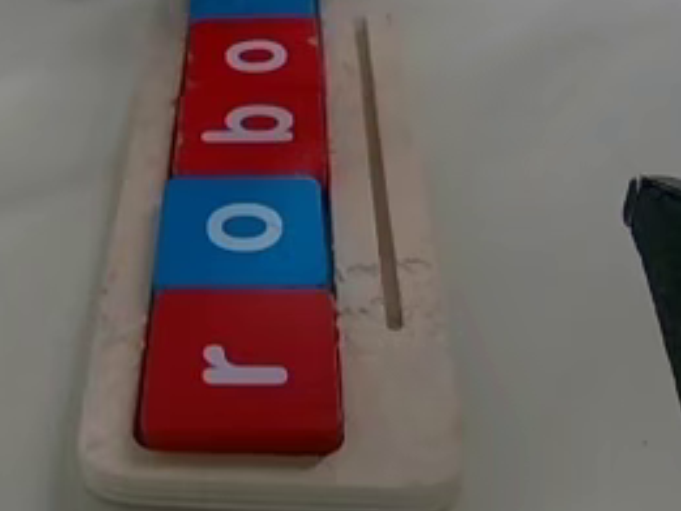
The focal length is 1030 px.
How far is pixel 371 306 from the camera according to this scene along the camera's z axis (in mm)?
180

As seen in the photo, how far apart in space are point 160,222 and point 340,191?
0.038m

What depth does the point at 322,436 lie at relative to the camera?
0.154m

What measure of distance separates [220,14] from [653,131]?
10.0 cm

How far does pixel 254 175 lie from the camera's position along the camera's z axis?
0.194m

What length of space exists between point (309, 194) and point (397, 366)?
0.039 m

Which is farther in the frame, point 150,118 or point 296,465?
point 150,118

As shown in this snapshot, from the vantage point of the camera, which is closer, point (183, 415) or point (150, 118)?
point (183, 415)

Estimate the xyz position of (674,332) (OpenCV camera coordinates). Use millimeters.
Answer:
(30, 7, 98)

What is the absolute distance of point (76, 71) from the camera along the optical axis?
240 millimetres

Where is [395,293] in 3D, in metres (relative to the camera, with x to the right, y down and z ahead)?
(0.009, 0.006, 0.182)

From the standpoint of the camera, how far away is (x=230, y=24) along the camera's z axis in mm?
233

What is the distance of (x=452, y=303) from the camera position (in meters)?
0.188

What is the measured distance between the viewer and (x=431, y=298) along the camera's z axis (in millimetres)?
182

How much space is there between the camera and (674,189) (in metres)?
0.098

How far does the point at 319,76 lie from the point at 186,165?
0.134ft

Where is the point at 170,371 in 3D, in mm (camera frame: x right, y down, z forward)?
(-26, 18, 158)

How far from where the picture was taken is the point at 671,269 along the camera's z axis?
97 millimetres

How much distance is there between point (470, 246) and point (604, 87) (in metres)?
0.068

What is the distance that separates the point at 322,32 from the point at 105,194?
2.60 inches
